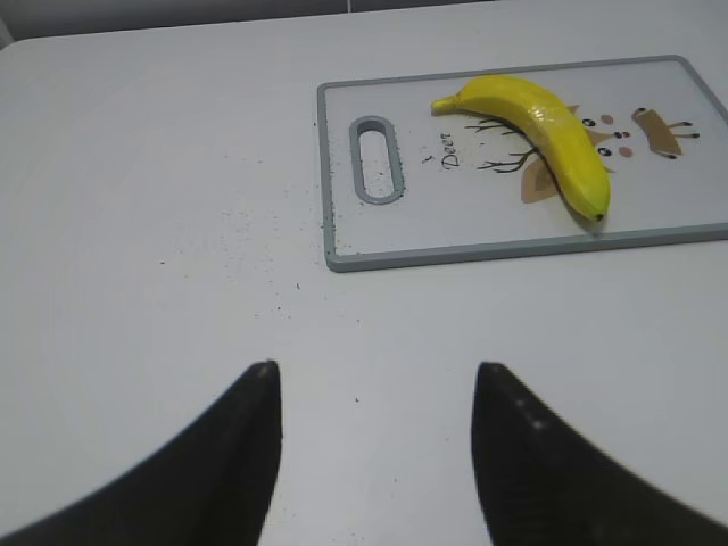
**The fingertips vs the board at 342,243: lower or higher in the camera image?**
The fingertips are lower in the camera image.

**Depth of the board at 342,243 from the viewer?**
Depth: 412 millimetres.

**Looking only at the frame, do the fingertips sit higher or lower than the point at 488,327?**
The fingertips are lower in the frame.

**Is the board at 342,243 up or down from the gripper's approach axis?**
You'd move down.

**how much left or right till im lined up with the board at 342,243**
That's 21 millimetres left.

